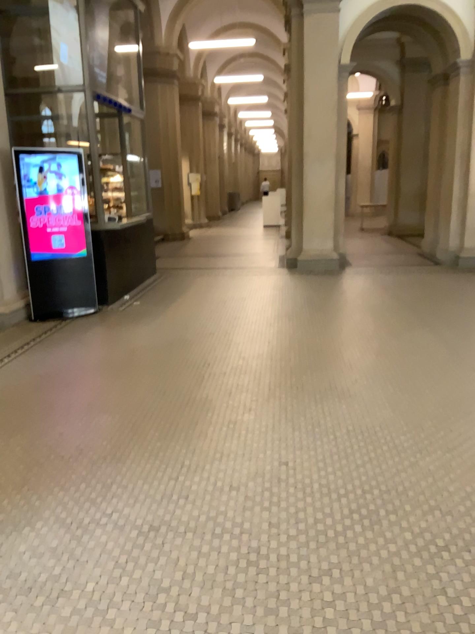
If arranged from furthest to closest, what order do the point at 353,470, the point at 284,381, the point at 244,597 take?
the point at 284,381
the point at 353,470
the point at 244,597

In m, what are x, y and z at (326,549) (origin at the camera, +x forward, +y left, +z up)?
(2.10, -0.35, -0.92)

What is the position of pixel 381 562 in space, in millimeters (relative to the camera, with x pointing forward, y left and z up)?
(2025, -542, -939)

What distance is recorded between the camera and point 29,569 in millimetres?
2049

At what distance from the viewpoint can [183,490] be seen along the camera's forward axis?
2.54 metres

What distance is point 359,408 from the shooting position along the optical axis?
3395mm

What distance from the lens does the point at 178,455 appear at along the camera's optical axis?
286 centimetres

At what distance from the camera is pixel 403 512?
7.62ft

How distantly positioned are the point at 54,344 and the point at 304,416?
2731mm

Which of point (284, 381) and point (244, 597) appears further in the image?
point (284, 381)

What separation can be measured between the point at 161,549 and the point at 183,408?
1.37 m

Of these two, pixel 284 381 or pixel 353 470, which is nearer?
pixel 353 470

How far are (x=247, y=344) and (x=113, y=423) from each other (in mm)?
1752

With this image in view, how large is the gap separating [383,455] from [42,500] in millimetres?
1721

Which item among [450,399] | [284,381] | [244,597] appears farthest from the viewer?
[284,381]

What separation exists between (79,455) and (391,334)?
121 inches

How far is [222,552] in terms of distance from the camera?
6.91 ft

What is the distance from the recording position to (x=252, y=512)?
2350mm

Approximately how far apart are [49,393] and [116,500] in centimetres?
152

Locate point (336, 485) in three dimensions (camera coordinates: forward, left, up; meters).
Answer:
(2.54, -0.47, -0.81)

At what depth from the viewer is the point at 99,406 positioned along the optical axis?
352 cm

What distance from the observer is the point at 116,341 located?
495 centimetres
